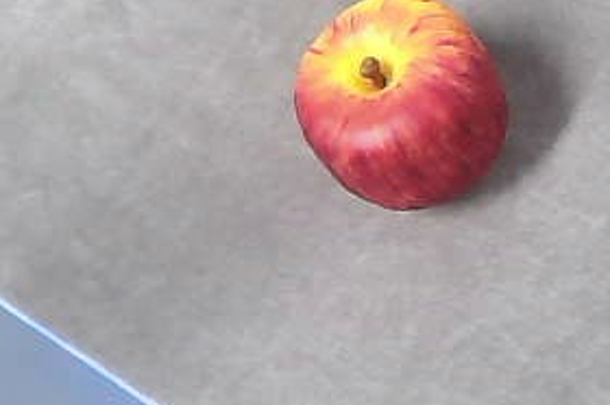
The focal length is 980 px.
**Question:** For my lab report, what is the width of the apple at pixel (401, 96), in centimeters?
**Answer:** 6.5 cm

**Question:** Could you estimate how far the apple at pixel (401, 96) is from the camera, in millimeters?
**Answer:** 315 mm

